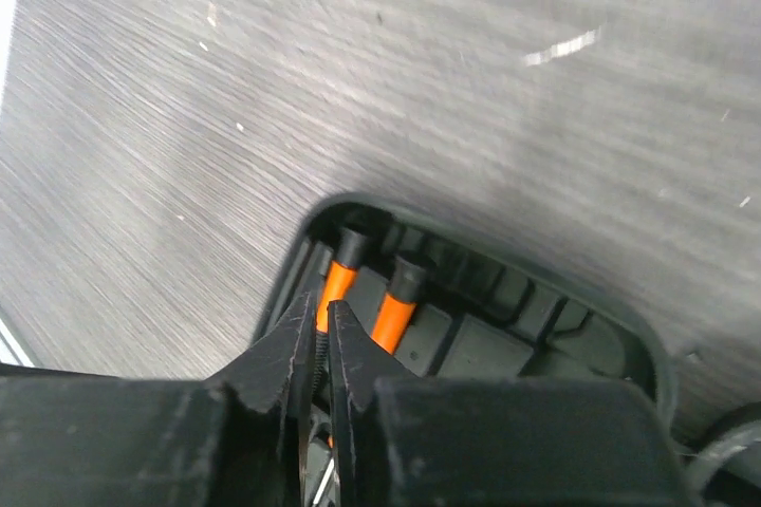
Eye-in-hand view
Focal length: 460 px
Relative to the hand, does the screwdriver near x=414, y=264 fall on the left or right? right
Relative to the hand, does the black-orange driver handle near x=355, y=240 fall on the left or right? right
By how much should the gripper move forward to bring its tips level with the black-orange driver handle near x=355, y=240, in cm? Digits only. 4.1
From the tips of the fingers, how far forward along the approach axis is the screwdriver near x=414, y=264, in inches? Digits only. 0.9
